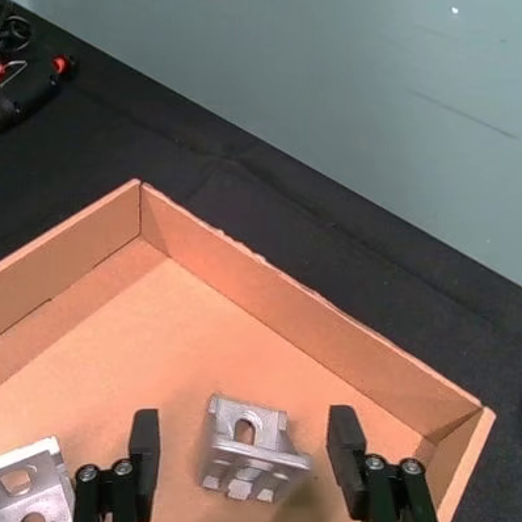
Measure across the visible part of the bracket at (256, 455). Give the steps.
Actual span ≈ 3.8 cm
Opposite edges: (252, 498), (262, 407)
Span in the image = sqrt((262 - 252)^2 + (498 - 407)^2) = 92 px
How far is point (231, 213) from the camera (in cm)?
32.5
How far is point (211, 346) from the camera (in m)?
0.256
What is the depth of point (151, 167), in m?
0.347
